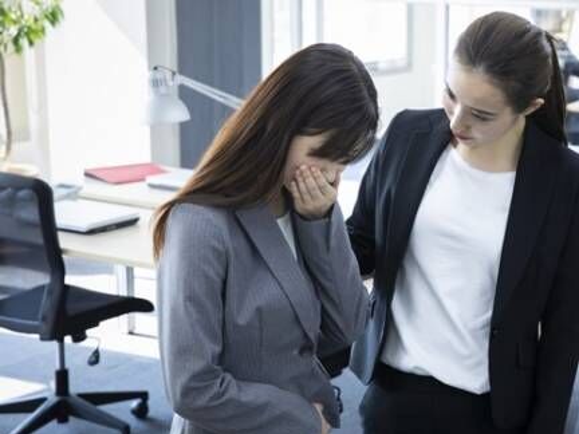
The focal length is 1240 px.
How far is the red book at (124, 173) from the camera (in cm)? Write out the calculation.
Opposite edges: (85, 176), (164, 169)
Actual size ≈ 33.8 cm
Size in the image = √((164 − 85)² + (176 − 169)²) = 79 px
Depth = focal length × actual size ÷ size in the image = 1240 × 33.8 ÷ 79 = 530.5 cm
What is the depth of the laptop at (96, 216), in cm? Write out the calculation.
Opposite edges: (54, 216), (139, 216)
Actual size ≈ 31.0 cm
Size in the image = 139 − 54 = 85 px
Depth = focal length × actual size ÷ size in the image = 1240 × 31.0 ÷ 85 = 452.2 cm
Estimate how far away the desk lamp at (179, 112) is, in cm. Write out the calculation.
Opposite edges: (148, 101), (243, 101)
Actual size ≈ 33.9 cm
Size in the image = 243 − 148 = 95 px
Depth = focal length × actual size ÷ size in the image = 1240 × 33.9 ÷ 95 = 442.5 cm
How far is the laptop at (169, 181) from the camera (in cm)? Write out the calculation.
Opposite edges: (145, 180), (188, 180)
Actual size ≈ 17.9 cm
Size in the image = 188 − 145 = 43 px
Depth = focal length × actual size ÷ size in the image = 1240 × 17.9 ÷ 43 = 516.2 cm
